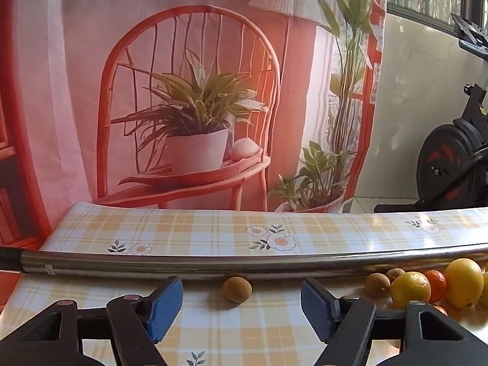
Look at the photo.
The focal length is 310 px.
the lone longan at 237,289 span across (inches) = 1.1
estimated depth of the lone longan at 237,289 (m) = 0.294
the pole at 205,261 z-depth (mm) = 315
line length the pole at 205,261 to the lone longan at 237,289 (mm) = 46
